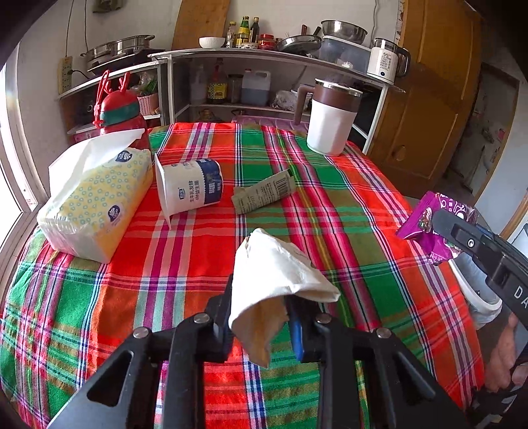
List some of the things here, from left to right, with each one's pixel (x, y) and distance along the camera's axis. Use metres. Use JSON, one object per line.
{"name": "red water bottle", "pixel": [118, 110], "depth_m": 0.180}
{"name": "white electric kettle", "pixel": [335, 106], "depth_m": 0.273}

